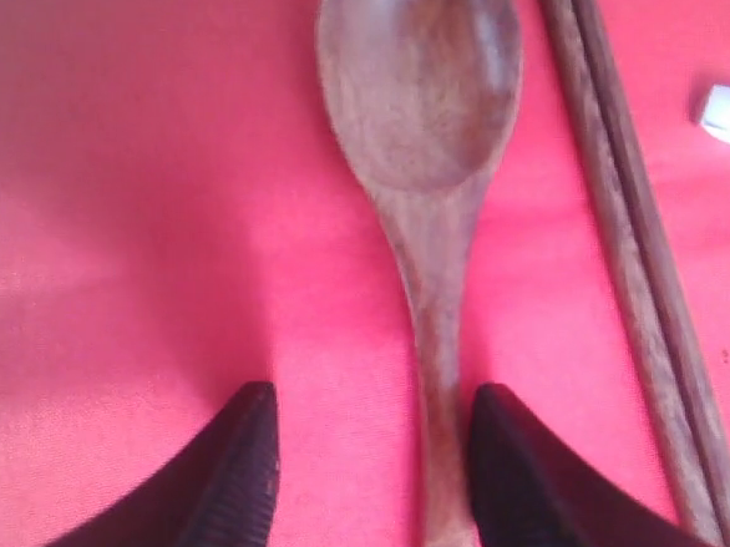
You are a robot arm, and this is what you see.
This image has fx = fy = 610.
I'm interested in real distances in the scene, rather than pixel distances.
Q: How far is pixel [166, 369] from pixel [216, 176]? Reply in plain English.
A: They're about 4.1 centimeters apart.
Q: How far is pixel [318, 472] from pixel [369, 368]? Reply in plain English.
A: They're about 2.4 centimeters apart.
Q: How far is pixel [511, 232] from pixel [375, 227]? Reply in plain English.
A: They're about 2.9 centimeters apart.
